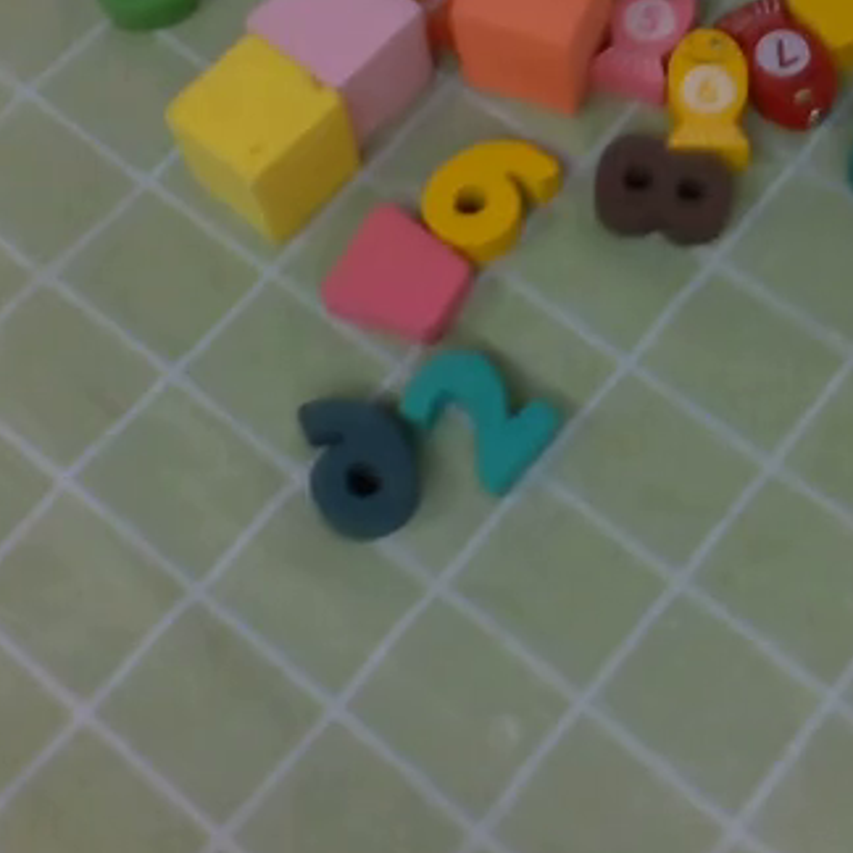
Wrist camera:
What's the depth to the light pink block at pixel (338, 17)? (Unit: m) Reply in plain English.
That's 0.440 m.
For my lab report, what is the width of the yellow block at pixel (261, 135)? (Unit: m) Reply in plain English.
I'd put it at 0.049 m.
